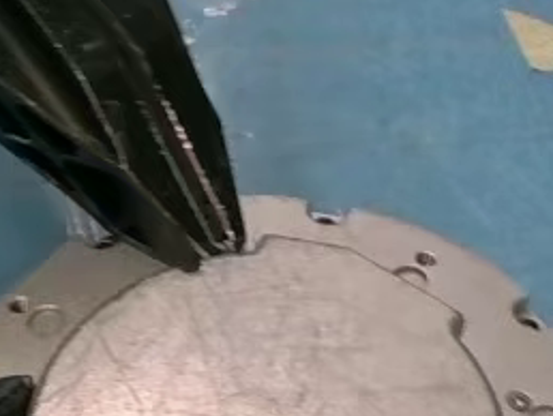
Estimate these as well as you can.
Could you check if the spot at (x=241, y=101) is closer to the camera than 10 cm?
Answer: No
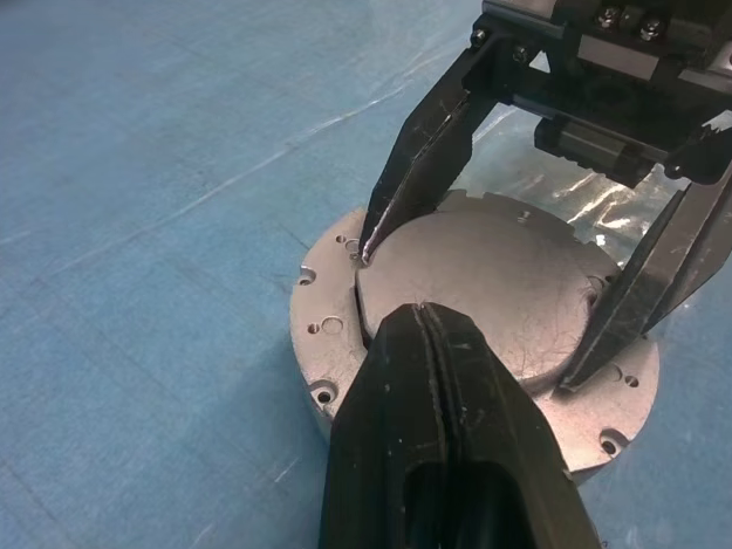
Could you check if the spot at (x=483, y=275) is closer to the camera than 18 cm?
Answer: Yes
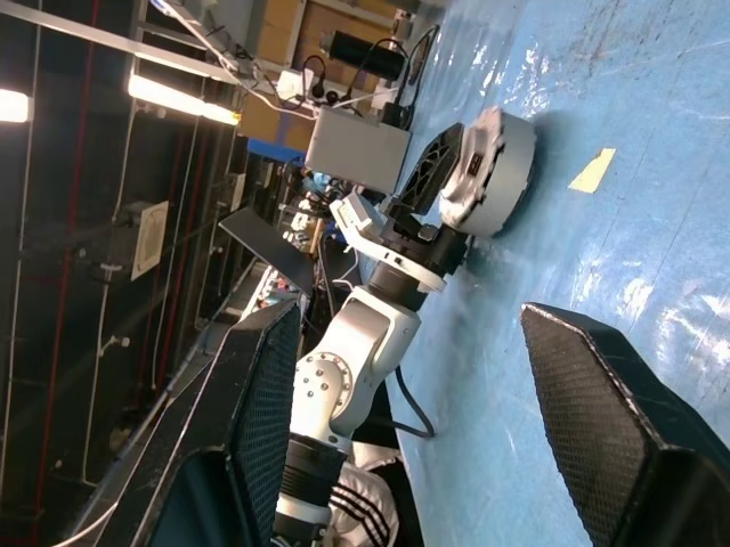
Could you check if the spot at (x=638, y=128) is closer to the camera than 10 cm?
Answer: No
